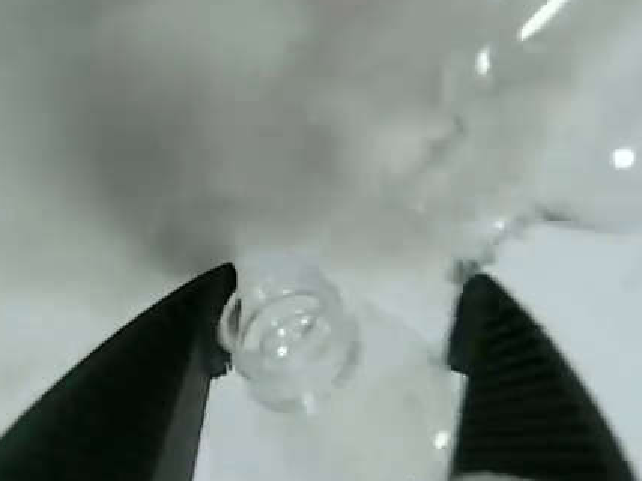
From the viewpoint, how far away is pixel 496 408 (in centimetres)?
10.2

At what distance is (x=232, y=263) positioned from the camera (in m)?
0.145

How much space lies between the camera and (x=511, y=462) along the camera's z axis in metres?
0.090

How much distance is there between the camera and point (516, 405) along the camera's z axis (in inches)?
4.02

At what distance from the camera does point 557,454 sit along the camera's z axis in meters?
0.092

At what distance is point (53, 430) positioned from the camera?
0.304 feet

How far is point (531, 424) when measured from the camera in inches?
3.85

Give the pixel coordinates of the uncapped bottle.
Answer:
(286, 335)

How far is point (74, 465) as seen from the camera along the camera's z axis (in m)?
0.088

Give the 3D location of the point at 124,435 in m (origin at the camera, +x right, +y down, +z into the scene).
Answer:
(-0.027, 0.027, 0.094)

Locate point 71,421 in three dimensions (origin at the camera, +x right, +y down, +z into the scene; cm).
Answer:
(-3.5, 2.5, 9.5)
